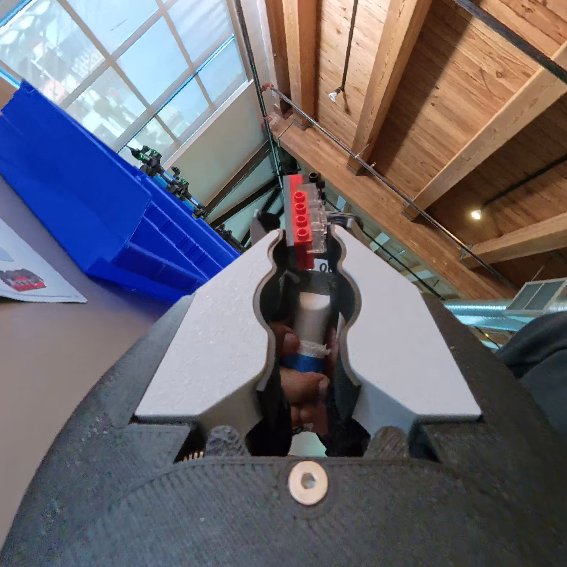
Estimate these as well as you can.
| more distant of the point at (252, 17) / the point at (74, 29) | The point at (252, 17). |
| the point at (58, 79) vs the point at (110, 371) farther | The point at (58, 79). |
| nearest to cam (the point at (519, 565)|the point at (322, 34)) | The point at (519, 565). |
